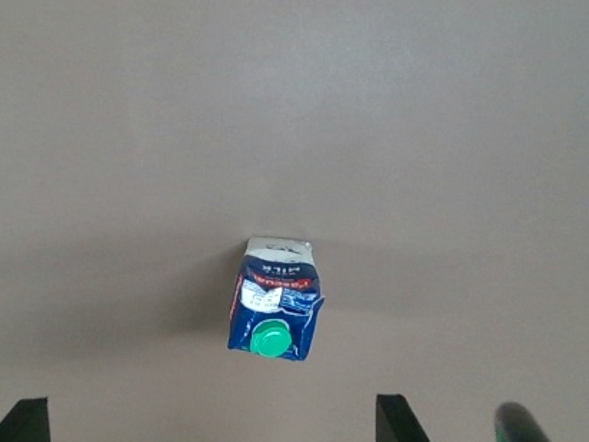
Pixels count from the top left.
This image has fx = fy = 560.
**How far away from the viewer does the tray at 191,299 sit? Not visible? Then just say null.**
null

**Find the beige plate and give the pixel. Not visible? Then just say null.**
null

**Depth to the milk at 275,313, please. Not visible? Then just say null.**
45.5 cm

